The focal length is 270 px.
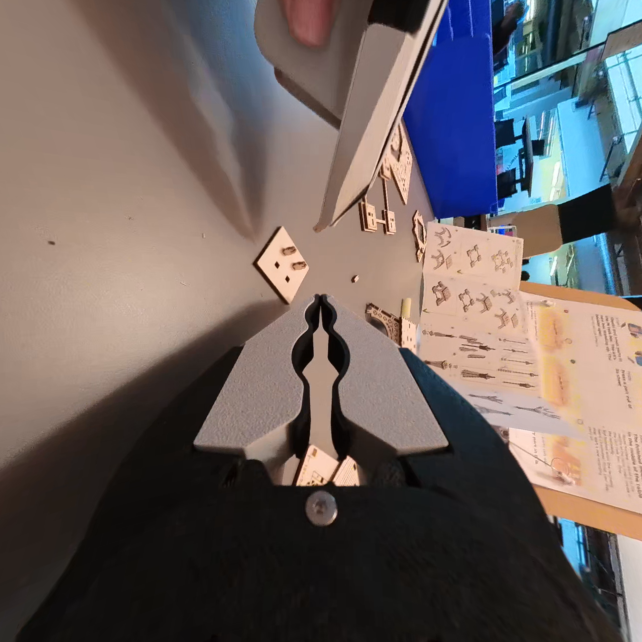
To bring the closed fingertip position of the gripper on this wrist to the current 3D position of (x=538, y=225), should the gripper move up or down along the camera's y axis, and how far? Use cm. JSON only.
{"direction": "up", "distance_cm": 58.7}

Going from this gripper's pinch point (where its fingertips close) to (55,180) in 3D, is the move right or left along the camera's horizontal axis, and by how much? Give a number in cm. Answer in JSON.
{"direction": "left", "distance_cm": 7.6}

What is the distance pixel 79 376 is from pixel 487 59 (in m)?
0.436

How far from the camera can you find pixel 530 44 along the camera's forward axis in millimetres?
4558

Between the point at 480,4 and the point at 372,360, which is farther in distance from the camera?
the point at 480,4

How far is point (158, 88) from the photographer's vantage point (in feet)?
0.334

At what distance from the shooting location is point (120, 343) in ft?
0.292

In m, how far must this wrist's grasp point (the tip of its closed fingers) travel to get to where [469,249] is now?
0.393

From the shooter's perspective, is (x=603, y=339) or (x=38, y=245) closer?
(x=38, y=245)

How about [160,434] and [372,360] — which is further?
[372,360]

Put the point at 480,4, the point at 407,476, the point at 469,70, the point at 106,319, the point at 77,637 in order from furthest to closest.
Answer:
the point at 480,4, the point at 469,70, the point at 106,319, the point at 407,476, the point at 77,637

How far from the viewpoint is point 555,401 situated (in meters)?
0.377

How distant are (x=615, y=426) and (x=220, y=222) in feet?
1.739

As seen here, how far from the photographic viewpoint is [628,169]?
487.1cm

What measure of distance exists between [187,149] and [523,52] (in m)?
7.301

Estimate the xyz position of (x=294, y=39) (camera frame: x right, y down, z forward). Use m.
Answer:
(-0.009, -0.097, 0.093)

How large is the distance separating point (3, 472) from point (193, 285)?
7.3 cm

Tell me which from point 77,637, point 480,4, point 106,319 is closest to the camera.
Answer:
point 77,637

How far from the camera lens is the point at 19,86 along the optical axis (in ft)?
0.236

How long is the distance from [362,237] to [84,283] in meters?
0.211

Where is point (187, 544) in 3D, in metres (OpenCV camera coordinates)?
(-0.022, 0.037, 0.045)

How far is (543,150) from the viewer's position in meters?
4.378

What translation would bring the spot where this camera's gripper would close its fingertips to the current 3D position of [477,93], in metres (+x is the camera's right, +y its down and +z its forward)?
(0.185, -0.254, 0.165)

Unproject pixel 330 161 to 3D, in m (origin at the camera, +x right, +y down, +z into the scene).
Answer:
(0.007, -0.122, 0.205)

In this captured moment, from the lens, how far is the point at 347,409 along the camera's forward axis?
73 mm

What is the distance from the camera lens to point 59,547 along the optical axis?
75 mm

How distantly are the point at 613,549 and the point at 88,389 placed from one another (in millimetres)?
7604
